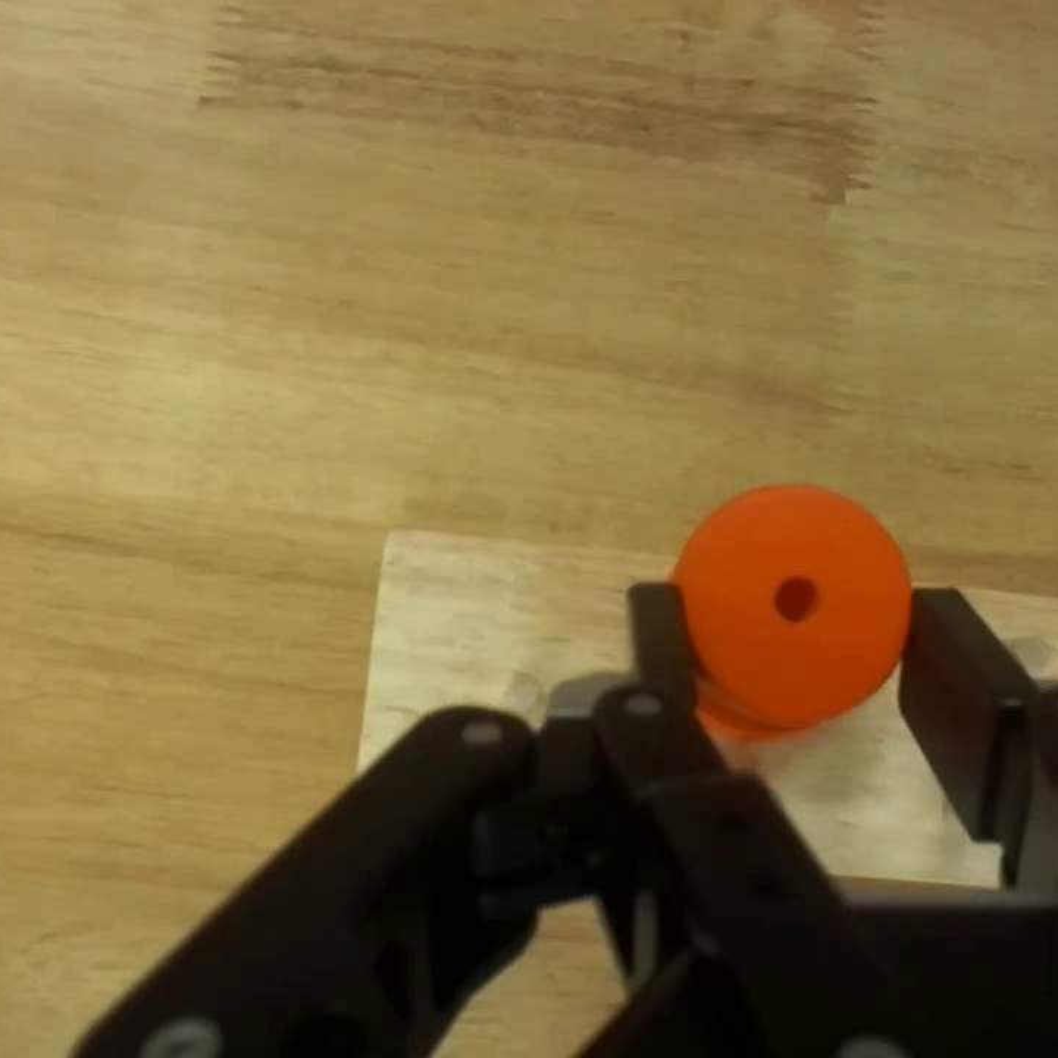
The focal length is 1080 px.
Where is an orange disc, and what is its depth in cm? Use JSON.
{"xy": [792, 582], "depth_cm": 16.3}
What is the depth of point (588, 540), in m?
0.207
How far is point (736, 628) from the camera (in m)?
0.161
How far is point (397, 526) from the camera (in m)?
0.204
